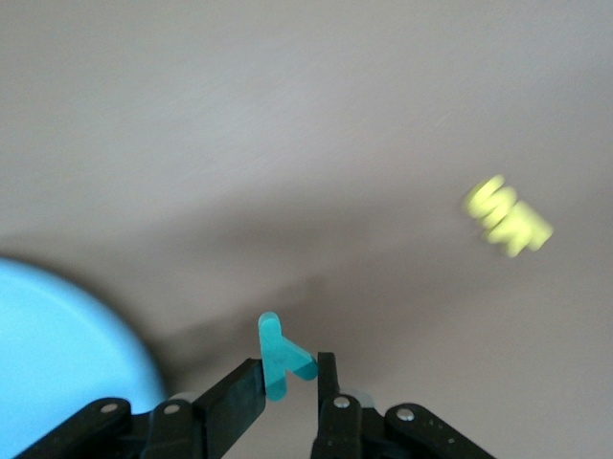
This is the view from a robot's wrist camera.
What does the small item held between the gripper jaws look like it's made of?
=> Plastic or foam
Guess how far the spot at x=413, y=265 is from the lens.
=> 23 cm
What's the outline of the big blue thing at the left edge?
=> Round, curved edge
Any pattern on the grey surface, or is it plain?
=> Plain, just soft shadows
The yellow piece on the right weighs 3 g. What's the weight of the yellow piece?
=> 3 g
